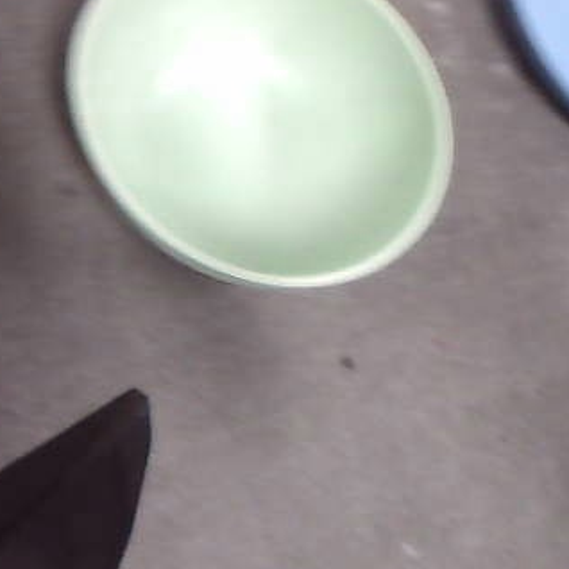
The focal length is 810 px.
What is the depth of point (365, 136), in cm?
33.5
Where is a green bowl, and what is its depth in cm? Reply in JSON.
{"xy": [260, 110], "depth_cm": 33.8}
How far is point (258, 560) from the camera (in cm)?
28.7
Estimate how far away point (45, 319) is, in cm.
28.6
